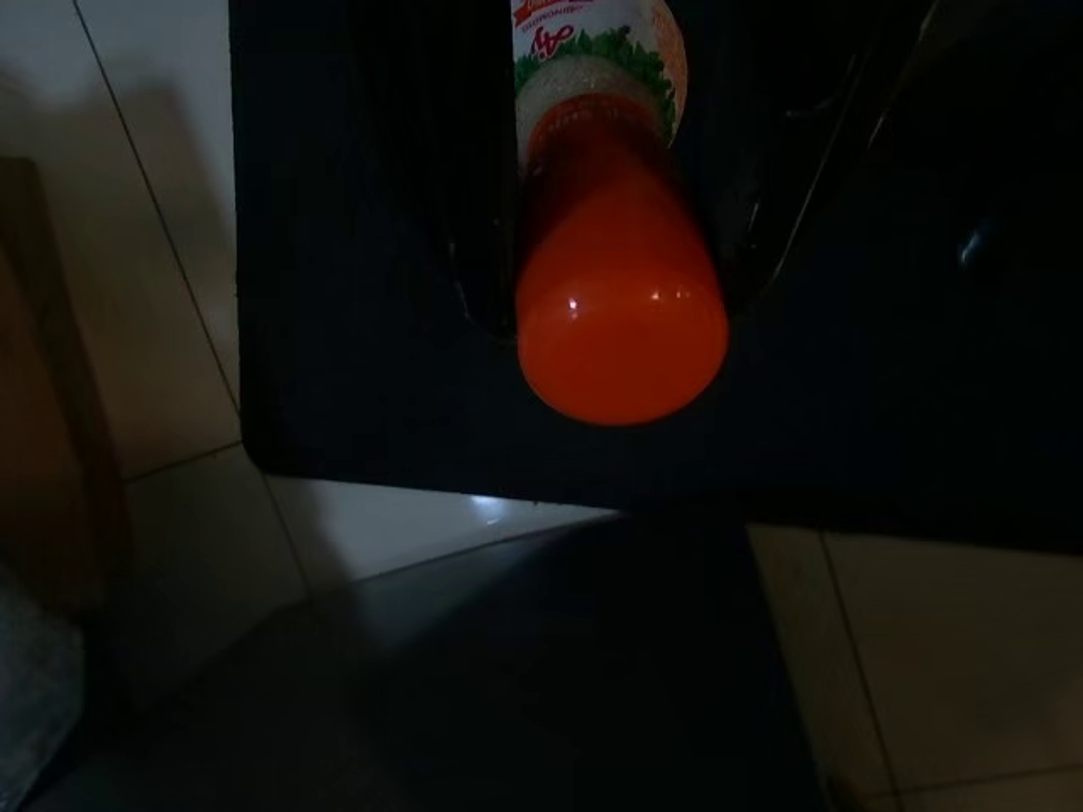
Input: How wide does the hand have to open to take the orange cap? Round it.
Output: About 2 cm.
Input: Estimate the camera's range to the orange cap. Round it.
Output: About 7 cm.
